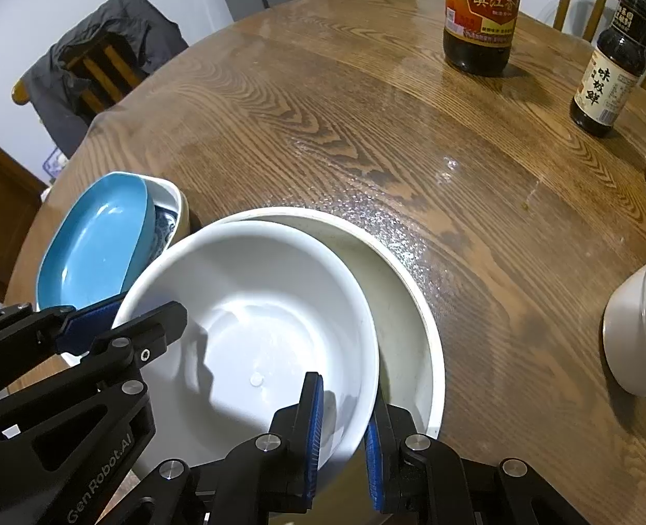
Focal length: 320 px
| farther-by the spot at pixel column 453, row 229 vs the spot at pixel column 495, row 424 | 5 centimeters. |
| closer: the spot at pixel column 143, row 66 or the spot at pixel column 267, row 449 | The spot at pixel column 267, row 449. |
| Euclidean distance the spot at pixel column 453, row 229 to the spot at pixel column 245, row 62 | 29 centimeters. |
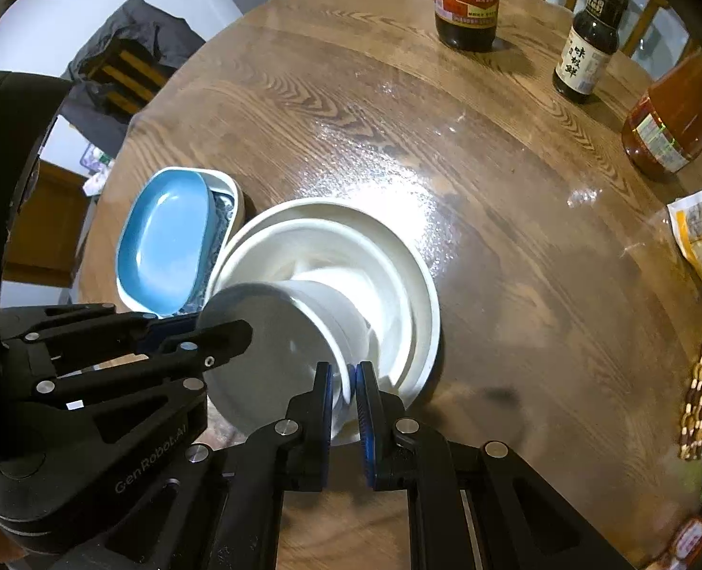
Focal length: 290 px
| closer: the spot at pixel column 155, row 265 or the spot at pixel column 403, row 315 | The spot at pixel column 403, row 315. |
| Euclidean distance the spot at pixel column 194, row 87 to the spot at pixel column 493, row 158 | 38 centimeters. |
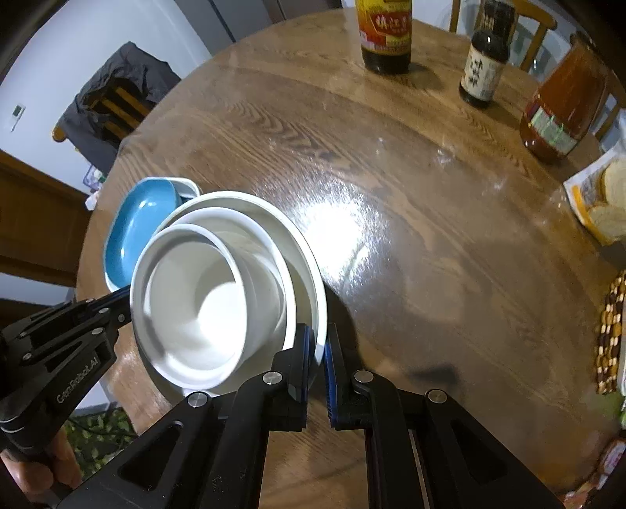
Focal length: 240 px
| Euclidean distance the spot at pixel column 392, row 311 to the spot at pixel column 458, row 148 | 18 centimeters. |
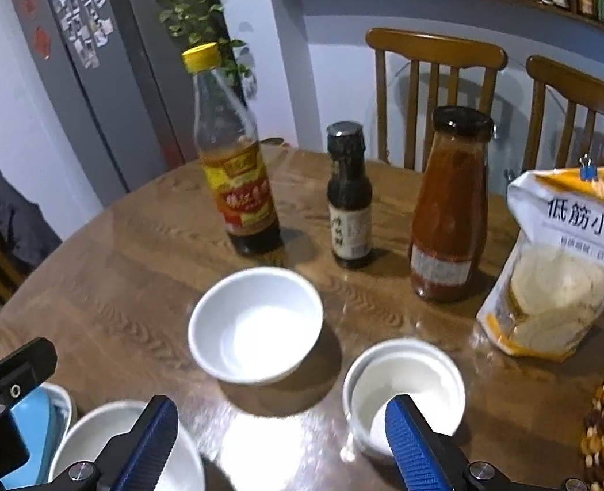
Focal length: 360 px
| Euclidean distance the spot at pixel column 360, row 437 to the spot at pixel column 459, row 164 | 20 centimeters. |
